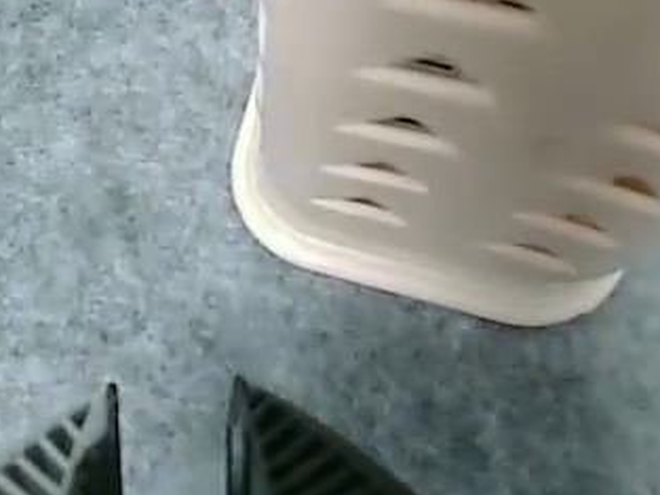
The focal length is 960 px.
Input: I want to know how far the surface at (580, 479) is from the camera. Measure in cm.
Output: about 15.7 centimetres
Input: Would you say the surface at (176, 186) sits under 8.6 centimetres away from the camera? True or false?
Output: false
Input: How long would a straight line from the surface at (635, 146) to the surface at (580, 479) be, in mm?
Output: about 77 millimetres
